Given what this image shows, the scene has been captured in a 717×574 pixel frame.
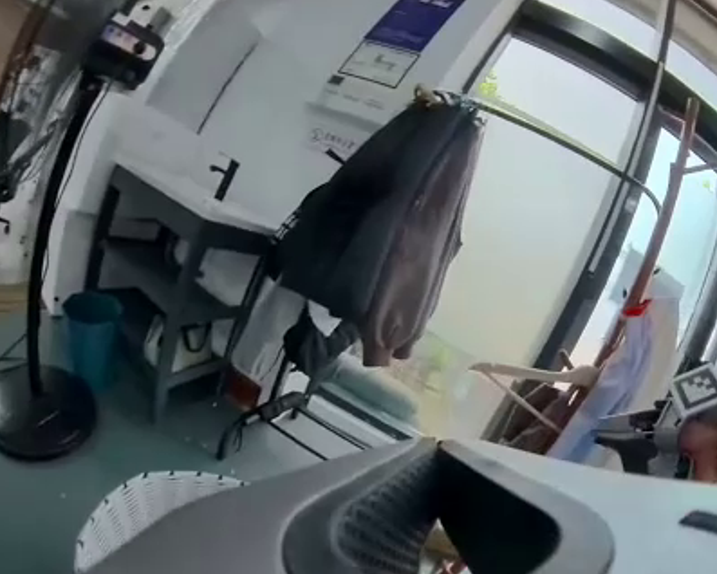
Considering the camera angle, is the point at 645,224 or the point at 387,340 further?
the point at 645,224

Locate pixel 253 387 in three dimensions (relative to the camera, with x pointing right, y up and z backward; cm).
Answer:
(-47.0, -42.3, -116.4)

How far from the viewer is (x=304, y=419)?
1.258m

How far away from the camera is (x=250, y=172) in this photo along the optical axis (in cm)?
121.8

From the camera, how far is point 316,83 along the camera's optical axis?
111.9 centimetres

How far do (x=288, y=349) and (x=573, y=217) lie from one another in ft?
4.558

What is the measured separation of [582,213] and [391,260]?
1127 mm

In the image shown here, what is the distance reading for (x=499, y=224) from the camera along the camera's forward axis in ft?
3.821

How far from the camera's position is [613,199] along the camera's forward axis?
36.26 inches

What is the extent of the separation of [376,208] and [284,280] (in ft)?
0.957

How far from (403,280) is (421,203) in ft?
0.629

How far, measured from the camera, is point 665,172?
2.768ft

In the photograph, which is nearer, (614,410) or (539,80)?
(614,410)

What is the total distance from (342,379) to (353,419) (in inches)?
9.19

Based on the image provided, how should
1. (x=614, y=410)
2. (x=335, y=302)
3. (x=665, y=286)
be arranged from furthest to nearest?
(x=665, y=286) → (x=335, y=302) → (x=614, y=410)

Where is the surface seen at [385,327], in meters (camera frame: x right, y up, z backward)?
(0.062, -0.096, -0.640)

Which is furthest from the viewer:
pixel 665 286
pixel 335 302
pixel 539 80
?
pixel 539 80

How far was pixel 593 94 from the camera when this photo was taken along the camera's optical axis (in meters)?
1.016

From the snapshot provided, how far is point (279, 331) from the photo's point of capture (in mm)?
817

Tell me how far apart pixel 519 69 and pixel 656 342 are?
1642 millimetres

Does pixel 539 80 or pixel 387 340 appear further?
pixel 539 80

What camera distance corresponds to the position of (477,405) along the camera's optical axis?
1196 mm

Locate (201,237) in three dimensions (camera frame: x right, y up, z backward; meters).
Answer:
(-0.454, 0.144, -0.779)
